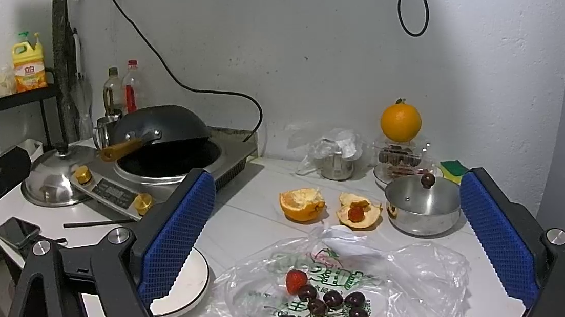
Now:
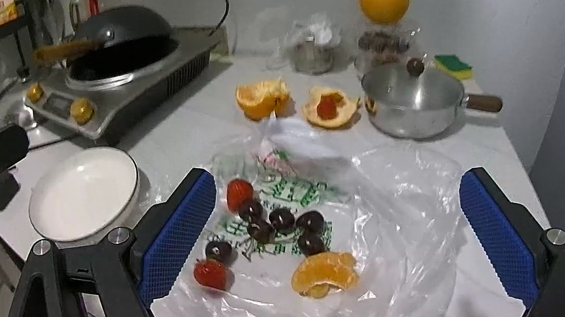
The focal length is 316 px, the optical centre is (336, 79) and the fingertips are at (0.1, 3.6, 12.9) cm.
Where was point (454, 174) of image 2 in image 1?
[461, 261]
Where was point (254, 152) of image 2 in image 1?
[308, 251]
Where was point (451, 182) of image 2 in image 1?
[459, 268]
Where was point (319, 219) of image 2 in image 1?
[362, 297]
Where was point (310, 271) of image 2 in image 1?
out of view
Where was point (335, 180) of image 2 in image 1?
[371, 270]
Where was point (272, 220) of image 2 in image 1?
[326, 300]
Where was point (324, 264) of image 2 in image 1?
out of view
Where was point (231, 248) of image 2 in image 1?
out of view
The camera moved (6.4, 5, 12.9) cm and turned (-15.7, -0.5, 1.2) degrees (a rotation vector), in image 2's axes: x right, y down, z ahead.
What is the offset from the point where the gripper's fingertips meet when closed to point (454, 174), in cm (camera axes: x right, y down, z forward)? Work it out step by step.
Match in image 1: (461, 261)
Lens distortion: too large to triangulate
Depth ≈ 25.9 cm
Right of the camera ≈ 10.5 cm
Down from the camera ≈ 8.5 cm
From the fingertips = (right, down, depth) - fingertips = (10.5, 8.5, 25.9) - (0.1, 3.6, 12.9) = (10.4, 4.9, 13.0) cm
Between the fingers? no
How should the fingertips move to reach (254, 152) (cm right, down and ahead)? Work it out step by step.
Match in image 1: (308, 251)
Lens distortion: significant, but it mostly cancels in the depth
Corrected for the turn = (308, 251) rotated by (15.7, 0.5, -1.2) degrees = (316, 152)
Disparity in x = 316 - 254 = 62 px
Pixels from centre = 316 - 336 = -20 px
Depth = (focal length × move right - pixels from centre × move ahead) / disparity = (316 × 6.4 - (-20) × 12.9) / 62 = (2022.4 - (-258)) / 62 = 2280.4 / 62 = 36.8 cm
Right of the camera ≈ -10.0 cm
Down from the camera ≈ 8.9 cm
From the fingertips = (right, down, depth) - fingertips = (-10.0, 8.9, 36.8) - (0.1, 3.6, 12.9) = (-10.1, 5.3, 23.9) cm
Between the fingers? no
